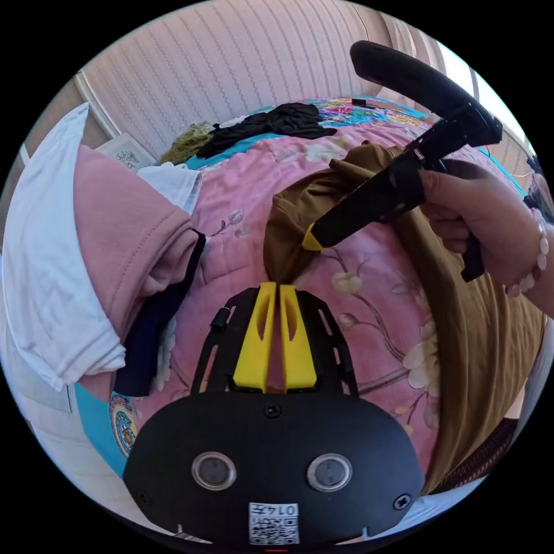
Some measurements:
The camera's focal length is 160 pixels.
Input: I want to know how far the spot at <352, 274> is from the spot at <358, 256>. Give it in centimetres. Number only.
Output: 2.3
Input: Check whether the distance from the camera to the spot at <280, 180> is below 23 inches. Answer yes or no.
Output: Yes
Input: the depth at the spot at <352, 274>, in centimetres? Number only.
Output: 14.3
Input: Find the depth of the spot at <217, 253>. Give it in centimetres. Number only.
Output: 20.7
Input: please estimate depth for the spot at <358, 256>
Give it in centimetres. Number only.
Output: 15.1
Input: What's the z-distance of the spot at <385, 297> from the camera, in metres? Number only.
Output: 0.128
